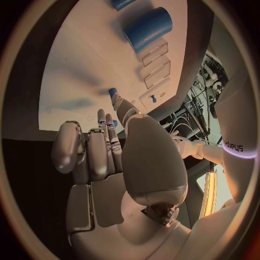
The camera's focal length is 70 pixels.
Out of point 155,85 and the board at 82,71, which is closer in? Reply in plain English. Out of point 155,85 and the board at 82,71, closest to the camera is the board at 82,71.
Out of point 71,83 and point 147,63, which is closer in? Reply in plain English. Out of point 71,83 and point 147,63, closest to the camera is point 71,83.
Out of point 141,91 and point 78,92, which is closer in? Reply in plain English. Out of point 141,91 and point 78,92, closest to the camera is point 78,92.
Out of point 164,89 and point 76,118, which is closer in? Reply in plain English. Out of point 164,89 and point 76,118, closest to the camera is point 76,118.
